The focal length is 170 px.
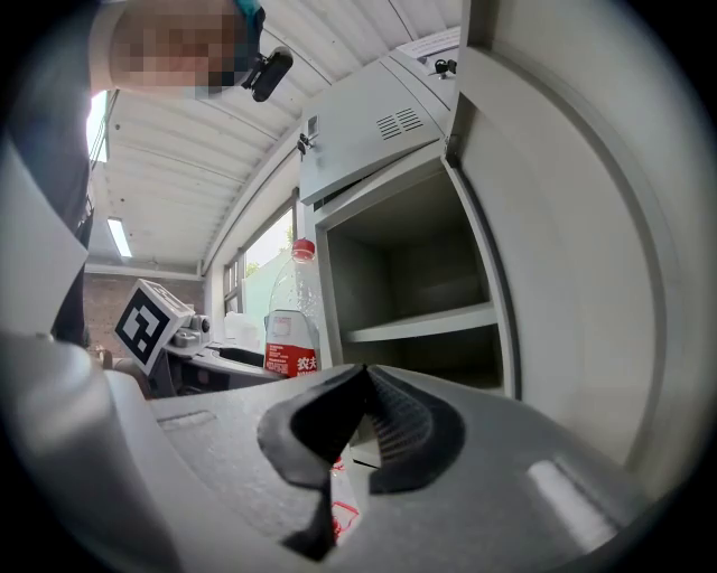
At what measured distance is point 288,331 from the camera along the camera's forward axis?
171 millimetres

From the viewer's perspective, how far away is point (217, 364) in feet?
0.384

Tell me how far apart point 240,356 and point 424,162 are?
363 millimetres

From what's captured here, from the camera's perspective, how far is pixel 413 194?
295mm

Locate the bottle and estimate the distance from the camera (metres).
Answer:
[292,326], 0.174 metres

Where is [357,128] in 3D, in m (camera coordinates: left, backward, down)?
(0.005, -0.248, -0.284)

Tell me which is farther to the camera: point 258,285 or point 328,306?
point 258,285

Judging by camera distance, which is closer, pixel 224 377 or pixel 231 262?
pixel 224 377

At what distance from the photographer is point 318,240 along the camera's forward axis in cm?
31.0

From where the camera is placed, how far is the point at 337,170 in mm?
254

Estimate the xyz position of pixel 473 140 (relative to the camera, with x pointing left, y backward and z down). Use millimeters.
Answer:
(-118, -126, -148)

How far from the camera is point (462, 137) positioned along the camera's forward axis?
139 millimetres

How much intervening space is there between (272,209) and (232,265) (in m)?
1.838

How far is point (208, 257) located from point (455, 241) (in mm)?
3802

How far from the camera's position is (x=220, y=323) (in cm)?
261.7

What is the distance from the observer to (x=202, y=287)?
2923 mm

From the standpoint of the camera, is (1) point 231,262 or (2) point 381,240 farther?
(1) point 231,262

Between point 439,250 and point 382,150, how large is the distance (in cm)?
40.6
